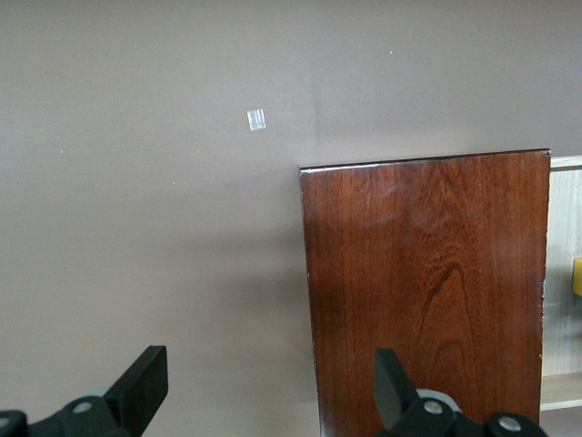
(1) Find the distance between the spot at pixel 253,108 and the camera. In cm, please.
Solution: 54.4
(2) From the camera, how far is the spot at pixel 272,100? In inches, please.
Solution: 21.3
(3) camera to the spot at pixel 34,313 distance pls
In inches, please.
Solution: 23.7
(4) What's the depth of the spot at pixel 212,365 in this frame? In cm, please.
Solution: 62.2
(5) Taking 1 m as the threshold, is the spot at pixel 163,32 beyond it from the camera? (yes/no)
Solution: No.
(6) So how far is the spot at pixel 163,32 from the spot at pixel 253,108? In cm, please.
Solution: 17.3
